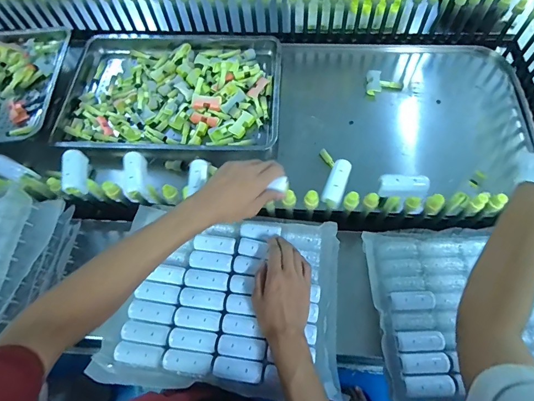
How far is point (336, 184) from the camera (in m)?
0.579
